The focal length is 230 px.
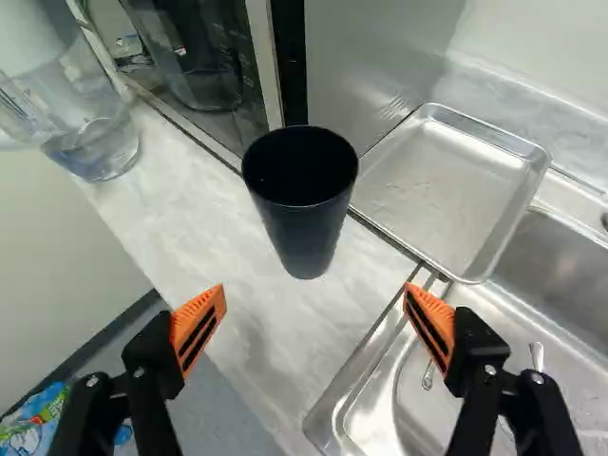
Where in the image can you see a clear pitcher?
[99, 142]

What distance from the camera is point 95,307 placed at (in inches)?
36.42

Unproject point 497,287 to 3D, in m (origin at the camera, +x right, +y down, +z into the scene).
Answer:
(0.385, 0.102, 0.464)

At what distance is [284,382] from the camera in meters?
0.24

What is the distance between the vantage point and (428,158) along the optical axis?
15.87 inches

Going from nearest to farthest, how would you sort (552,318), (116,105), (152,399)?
(152,399) < (116,105) < (552,318)

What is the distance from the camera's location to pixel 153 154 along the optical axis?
414 millimetres

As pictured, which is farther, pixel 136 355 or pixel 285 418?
pixel 285 418

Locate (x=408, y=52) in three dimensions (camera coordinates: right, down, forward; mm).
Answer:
(122, -237, 281)

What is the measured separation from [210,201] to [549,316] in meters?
0.67

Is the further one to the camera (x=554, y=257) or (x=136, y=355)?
(x=554, y=257)

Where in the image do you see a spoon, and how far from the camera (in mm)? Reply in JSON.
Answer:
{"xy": [537, 356], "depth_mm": 424}

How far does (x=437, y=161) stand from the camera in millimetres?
398

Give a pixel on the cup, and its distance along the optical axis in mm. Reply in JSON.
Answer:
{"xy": [304, 218], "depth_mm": 161}

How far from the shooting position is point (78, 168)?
1.161 feet

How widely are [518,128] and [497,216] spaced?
0.20 metres

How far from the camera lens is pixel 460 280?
10.37 inches

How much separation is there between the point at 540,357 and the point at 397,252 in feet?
1.31

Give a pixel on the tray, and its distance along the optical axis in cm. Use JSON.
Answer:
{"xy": [446, 180], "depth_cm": 37.5}

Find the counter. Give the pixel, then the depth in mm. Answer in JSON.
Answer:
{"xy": [218, 238], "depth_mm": 329}

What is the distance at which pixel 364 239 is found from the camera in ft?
1.06

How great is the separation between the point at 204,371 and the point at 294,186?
1.03m
